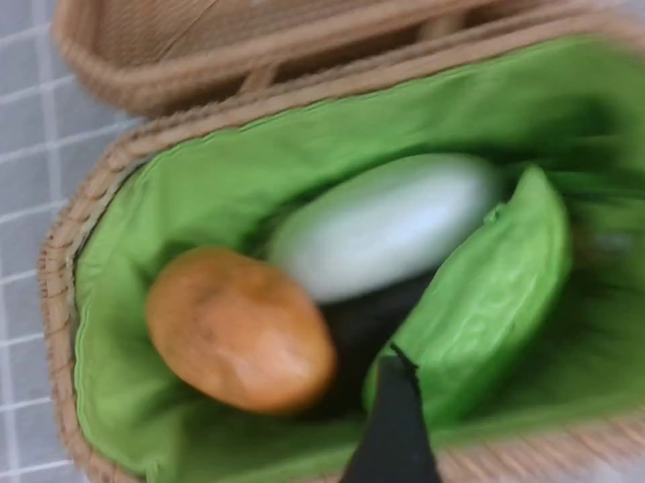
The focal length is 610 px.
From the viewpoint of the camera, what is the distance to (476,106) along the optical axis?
249 mm

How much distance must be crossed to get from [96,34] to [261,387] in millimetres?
192

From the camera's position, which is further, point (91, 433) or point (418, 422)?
point (91, 433)

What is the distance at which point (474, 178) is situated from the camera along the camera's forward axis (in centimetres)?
27.1

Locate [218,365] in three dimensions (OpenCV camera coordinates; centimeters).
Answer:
(-4.2, 5.1, 24.8)

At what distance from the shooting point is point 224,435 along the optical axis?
253mm

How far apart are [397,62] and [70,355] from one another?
6.61 inches

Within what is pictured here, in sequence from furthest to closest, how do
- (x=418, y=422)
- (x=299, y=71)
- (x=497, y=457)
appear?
(x=299, y=71), (x=497, y=457), (x=418, y=422)

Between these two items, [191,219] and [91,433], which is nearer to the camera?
[91,433]

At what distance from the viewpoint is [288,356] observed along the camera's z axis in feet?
0.81

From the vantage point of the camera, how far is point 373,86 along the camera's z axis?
22.7 cm

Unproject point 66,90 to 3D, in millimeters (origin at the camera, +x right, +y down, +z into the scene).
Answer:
(-167, -99, 401)

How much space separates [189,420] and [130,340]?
4.3cm

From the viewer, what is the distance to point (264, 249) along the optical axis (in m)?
0.30

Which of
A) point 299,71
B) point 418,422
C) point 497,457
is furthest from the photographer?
point 299,71

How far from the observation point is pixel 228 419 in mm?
263

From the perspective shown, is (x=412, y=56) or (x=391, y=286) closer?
(x=412, y=56)

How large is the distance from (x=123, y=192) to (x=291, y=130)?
0.07m

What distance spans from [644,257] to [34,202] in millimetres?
353

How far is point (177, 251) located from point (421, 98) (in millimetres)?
128

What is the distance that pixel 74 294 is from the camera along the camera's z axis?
24.3cm

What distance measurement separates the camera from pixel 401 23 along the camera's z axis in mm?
241

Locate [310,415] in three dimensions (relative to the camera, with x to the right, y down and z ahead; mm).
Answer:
(-5, 77, 267)
